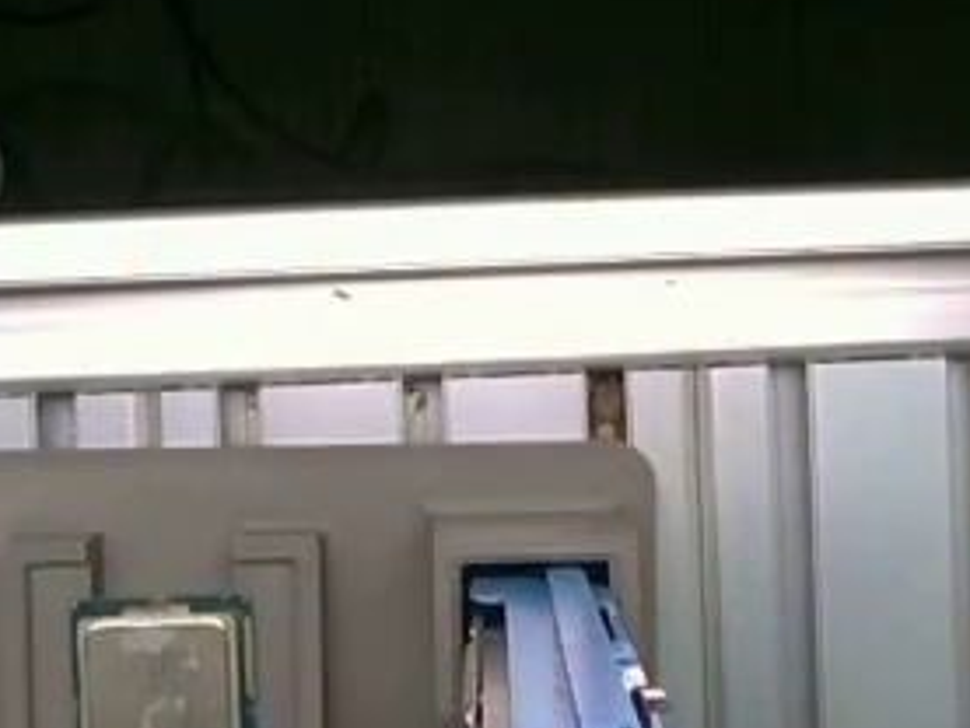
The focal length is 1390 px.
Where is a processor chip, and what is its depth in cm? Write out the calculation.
Pixel: (166, 705)
Opposite edges: (79, 690), (250, 683)
Size in the image = sqrt((250 - 79)**2 + (690 - 683)**2) = 171 px
Physical size ~ 3.5 cm
Distance = focal length * physical size / size in the image = 1390 * 3.5 / 171 = 28.5 cm
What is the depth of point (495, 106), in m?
1.133
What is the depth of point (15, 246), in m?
0.300
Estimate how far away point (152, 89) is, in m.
1.129
